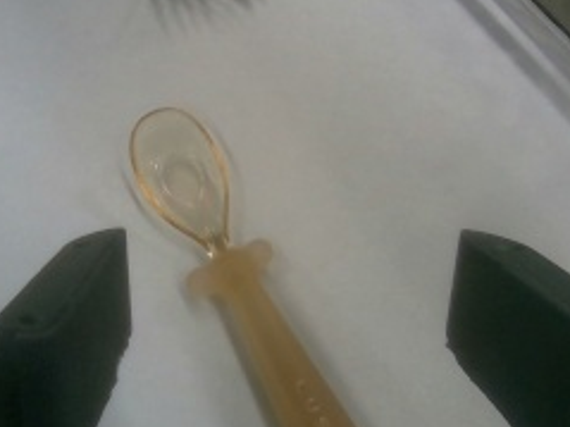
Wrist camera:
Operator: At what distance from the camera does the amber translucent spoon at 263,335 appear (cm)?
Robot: 14.5 centimeters
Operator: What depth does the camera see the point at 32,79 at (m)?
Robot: 0.185 meters
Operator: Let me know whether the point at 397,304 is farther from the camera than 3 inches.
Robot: yes
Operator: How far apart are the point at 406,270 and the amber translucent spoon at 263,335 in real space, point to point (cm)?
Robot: 5.2 centimeters
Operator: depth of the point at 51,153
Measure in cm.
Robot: 17.3 centimeters
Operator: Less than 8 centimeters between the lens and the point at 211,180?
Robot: no
